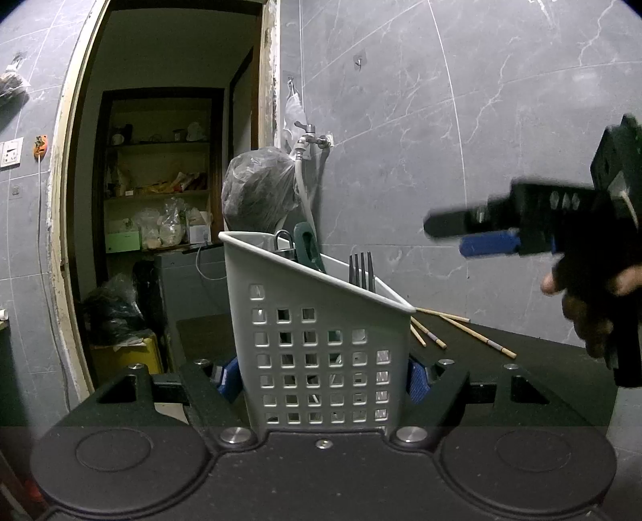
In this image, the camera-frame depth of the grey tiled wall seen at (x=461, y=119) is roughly 0.48 m.
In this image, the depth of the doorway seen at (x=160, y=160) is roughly 1.79 m.
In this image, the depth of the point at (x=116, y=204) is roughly 1.67 m.
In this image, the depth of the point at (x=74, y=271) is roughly 0.73 m.
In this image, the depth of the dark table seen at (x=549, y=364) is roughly 0.31 m.
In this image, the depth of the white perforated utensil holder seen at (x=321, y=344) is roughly 0.10 m.
